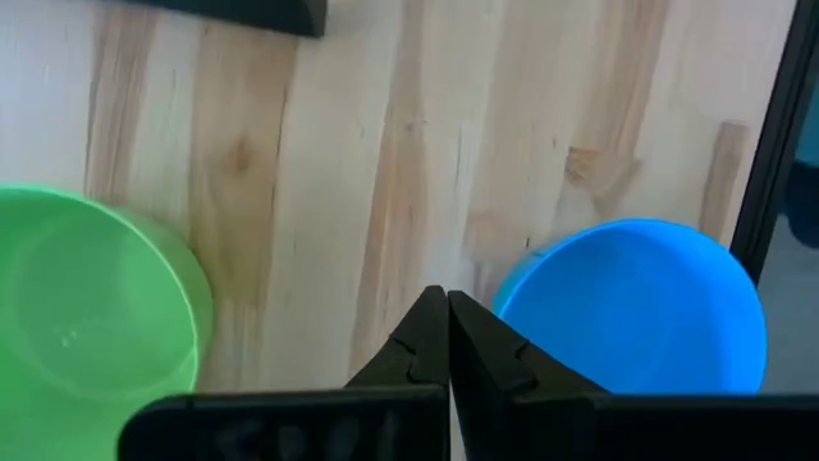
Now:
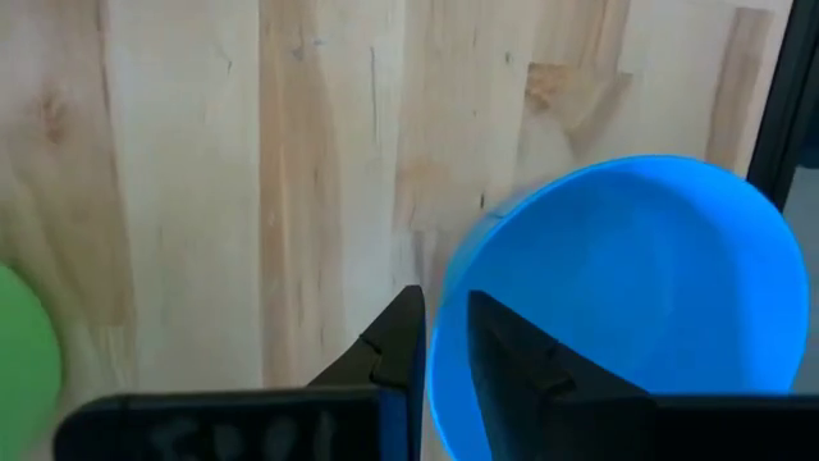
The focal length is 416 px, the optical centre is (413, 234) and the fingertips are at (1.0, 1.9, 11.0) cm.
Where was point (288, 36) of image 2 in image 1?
[404, 116]
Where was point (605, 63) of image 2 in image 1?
[625, 151]
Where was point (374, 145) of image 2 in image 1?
[453, 197]
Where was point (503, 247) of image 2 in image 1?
[541, 279]
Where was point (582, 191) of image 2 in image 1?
[601, 242]
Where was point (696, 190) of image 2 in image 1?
[684, 249]
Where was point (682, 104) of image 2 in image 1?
[681, 185]
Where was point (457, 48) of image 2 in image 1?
[519, 133]
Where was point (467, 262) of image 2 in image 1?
[514, 288]
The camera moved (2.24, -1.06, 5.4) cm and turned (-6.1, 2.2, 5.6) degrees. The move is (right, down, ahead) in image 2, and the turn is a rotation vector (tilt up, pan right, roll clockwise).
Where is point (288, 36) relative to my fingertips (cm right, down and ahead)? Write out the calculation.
Match in image 1: (404, 116)
Lens distortion: small
Corrected for the turn = (404, 116) rotated by (6.1, -2.2, -5.6) degrees = (373, 69)
Parallax in x = 373 - 288 = 85 px
Pixels from centre = 373 - 413 = -40 px
Depth = (focal length · move right - pixels from centre · move ahead) / parallax = (416 · 2.24 - (-40) · 5.4) / 85 = (931.84 - (-216)) / 85 = 1147.84 / 85 = 13.5 cm
Right of the camera = (x - centre x) · depth / focal length = (288 - 413) · 13.5 / 416 = -4.1 cm
Down from the camera = (y - centre y) · depth / focal length = (36 - 234) · 13.5 / 416 = -6.4 cm
From the fingertips = (right, down, depth) - fingertips = (-4.1, -6.4, 13.5) - (1.0, 1.9, 11.0) = (-5.1, -8.3, 2.5) cm
Between the fingers? no
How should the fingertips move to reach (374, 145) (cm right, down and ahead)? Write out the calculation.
Match in image 1: (453, 197)
Lens distortion: small
Corrected for the turn = (453, 197) rotated by (6.1, -2.2, -5.6) degrees = (431, 149)
Parallax in x = 431 - 374 = 57 px
Pixels from centre = 431 - 413 = 18 px
Depth = (focal length · move right - pixels from centre · move ahead) / parallax = (416 · 2.24 - 18 · 5.4) / 57 = (931.84 - 97.2) / 57 = 834.64 / 57 = 14.6 cm
Right of the camera = (x - centre x) · depth / focal length = (374 - 413) · 14.6 / 416 = -1.4 cm
Down from the camera = (y - centre y) · depth / focal length = (145 - 234) · 14.6 / 416 = -3.1 cm
From the fingertips = (right, down, depth) - fingertips = (-1.4, -3.1, 14.6) - (1.0, 1.9, 11.0) = (-2.4, -5.0, 3.6) cm
Between the fingers? no
